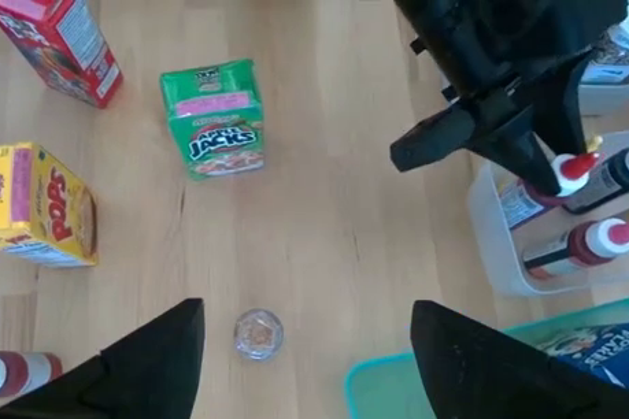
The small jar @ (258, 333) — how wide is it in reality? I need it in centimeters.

3.8 cm

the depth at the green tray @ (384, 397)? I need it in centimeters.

38.9 cm

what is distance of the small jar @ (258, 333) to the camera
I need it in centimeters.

34.9 cm

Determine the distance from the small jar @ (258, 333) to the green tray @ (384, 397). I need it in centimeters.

13.3 cm

